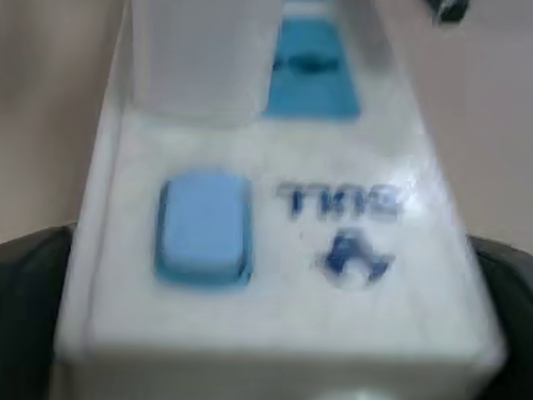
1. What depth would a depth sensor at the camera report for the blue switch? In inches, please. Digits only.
3.2
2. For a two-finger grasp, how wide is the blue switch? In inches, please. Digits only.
0.5
